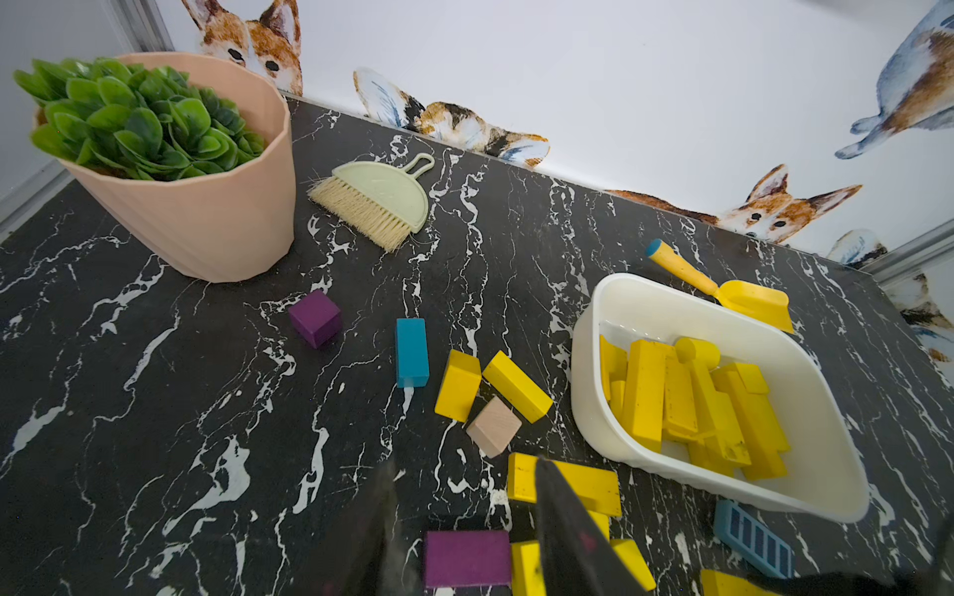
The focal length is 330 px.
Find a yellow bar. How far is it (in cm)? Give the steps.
Position in the image: (505, 375)
Edge pixels: (490, 361), (544, 414)
Span in the image = sqrt((544 - 490)^2 + (414 - 361)^2) = 76 px
Real span ≈ 6.0 cm
Distance from the camera = focal length * real span / span in the image = 330 * 6.0 / 76 = 26.1 cm
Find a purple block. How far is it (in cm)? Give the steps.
Position in the image: (465, 557)
Edge pixels: (425, 560), (511, 558)
Span in the image = sqrt((511 - 425)^2 + (560 - 558)^2) = 86 px
Real span ≈ 5.8 cm
Distance from the camera = focal length * real span / span in the image = 330 * 5.8 / 86 = 22.3 cm
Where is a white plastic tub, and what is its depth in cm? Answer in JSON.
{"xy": [637, 309], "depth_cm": 34.9}
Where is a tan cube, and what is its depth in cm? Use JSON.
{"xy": [495, 425], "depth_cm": 25.8}
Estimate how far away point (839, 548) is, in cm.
30.5
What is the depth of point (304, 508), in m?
0.228
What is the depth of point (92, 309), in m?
0.261
